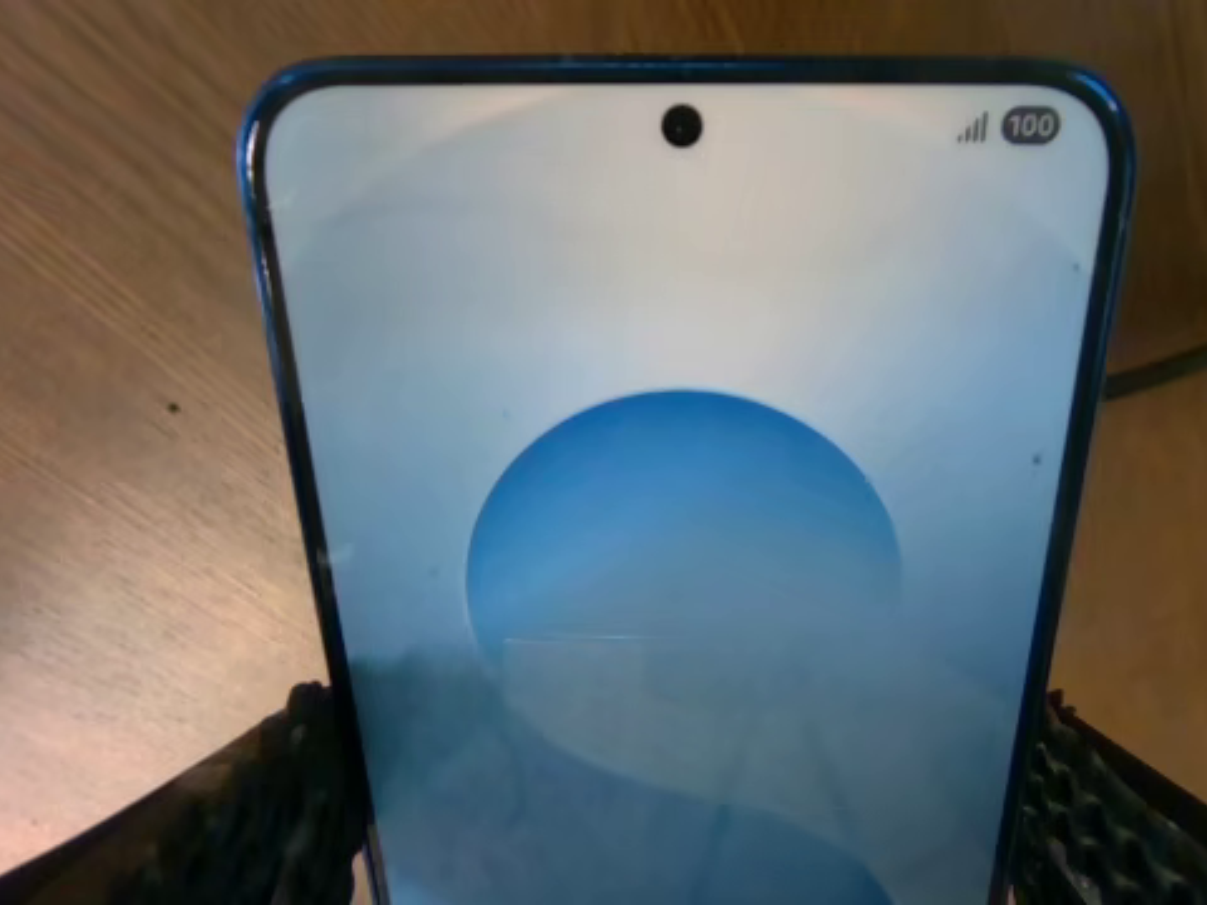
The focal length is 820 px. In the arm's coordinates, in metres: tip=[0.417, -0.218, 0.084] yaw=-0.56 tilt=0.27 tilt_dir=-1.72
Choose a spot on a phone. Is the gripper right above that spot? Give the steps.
Phone: at (690, 297)
Spot straight below the gripper: (697, 743)
Error right in the image ≈ 0.000 m
Error up in the image ≈ 0.052 m
Image right, in the arm's axes = (cos(yaw), sin(yaw)) = (cos(-0.56), sin(-0.56)) = (0.847, -0.531)
Image up, in the arm's axes = (-sin(yaw), cos(yaw)) = (0.531, 0.847)
Move = error right · image right + error up · image up = 0.000 · (0.847, -0.531) + 0.052 · (0.531, 0.847) = (0.028, 0.044) m
Goal = tip + move = (0.417, -0.218) + (0.028, 0.044) = (0.445, -0.174) m
Distance to move = √(0.028² + 0.044²) = 0.052 m
Lined up (within 0.02 m)? 0.052 ≥ 0.02, so no
